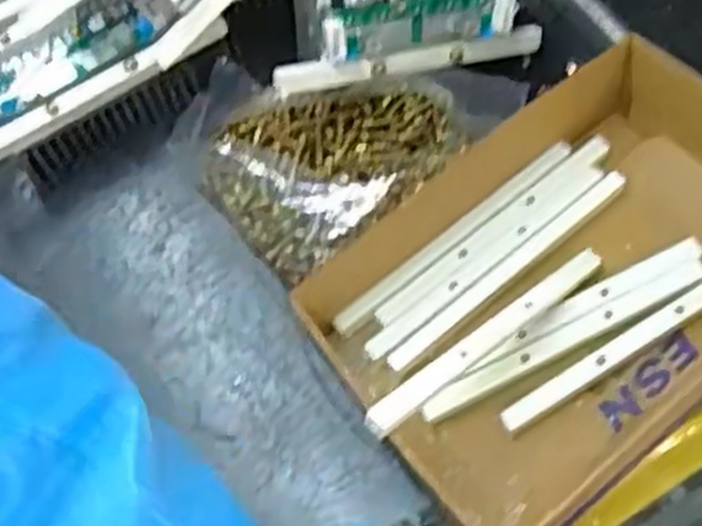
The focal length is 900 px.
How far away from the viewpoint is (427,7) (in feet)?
1.81

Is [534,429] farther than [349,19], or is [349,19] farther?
[349,19]

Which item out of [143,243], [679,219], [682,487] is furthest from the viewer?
[143,243]

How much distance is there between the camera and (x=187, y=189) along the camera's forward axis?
0.58 metres

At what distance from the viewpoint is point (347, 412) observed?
51.4 centimetres

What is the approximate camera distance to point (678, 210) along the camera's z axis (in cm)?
52.3

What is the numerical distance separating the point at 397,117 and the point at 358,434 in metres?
0.20

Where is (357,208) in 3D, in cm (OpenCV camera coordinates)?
(0.4, -3.3, 54.3)

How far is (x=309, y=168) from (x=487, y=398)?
17.9cm

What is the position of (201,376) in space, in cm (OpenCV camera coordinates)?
(-8.7, 6.7, 53.3)

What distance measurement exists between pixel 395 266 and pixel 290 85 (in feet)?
0.41

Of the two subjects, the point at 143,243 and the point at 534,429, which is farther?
the point at 143,243

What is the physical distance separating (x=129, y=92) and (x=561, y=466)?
13.63 inches

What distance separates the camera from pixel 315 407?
1.700ft

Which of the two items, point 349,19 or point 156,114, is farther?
point 156,114

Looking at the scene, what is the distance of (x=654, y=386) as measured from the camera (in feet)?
1.60

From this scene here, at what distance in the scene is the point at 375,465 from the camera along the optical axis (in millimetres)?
500

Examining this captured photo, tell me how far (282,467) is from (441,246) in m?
0.16

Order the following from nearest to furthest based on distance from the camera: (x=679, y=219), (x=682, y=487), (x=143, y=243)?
(x=682, y=487)
(x=679, y=219)
(x=143, y=243)

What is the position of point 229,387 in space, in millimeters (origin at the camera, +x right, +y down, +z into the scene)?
(-70, 73, 529)

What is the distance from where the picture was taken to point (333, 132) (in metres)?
0.58

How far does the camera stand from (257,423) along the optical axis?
51.9cm

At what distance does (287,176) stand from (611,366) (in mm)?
224
